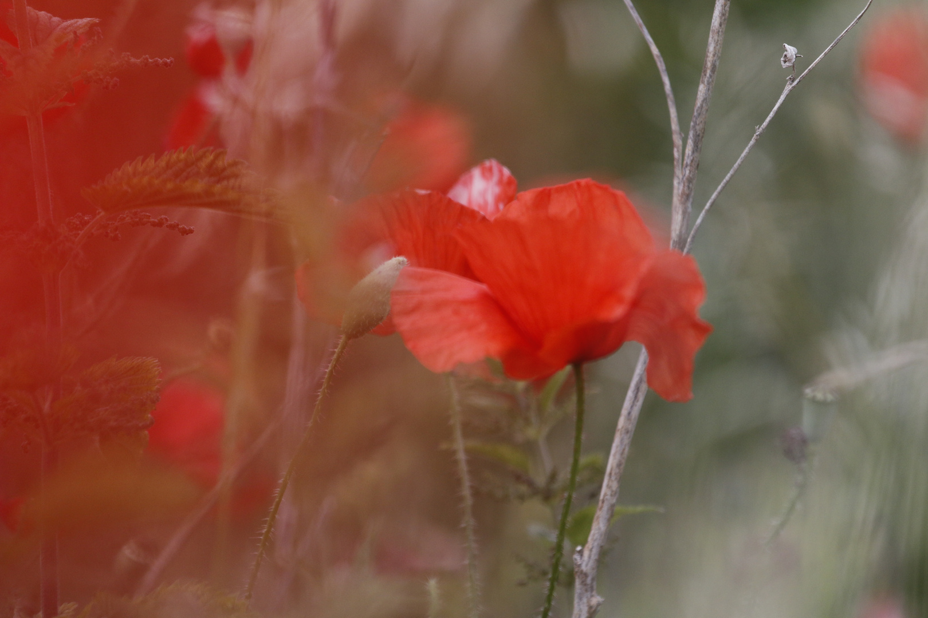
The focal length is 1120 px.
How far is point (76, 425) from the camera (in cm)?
21.6
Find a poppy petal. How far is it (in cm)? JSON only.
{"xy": [561, 257], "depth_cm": 23.4}
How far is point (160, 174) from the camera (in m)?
0.215
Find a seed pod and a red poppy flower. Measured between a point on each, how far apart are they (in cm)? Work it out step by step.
Seed pod: pixel (371, 299), depth ≈ 23.3 cm
Red poppy flower: pixel (557, 291), depth ≈ 23.8 cm
Difference across the image ≈ 3.9 cm
Depth difference = 23.8 − 23.3 = 0.5 cm
Distance = √(difference across the image² + depth difference²) = √(3.9² + 0.5²) = 3.9 cm
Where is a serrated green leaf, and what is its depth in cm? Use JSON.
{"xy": [181, 185], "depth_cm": 21.3}
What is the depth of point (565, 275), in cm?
23.6
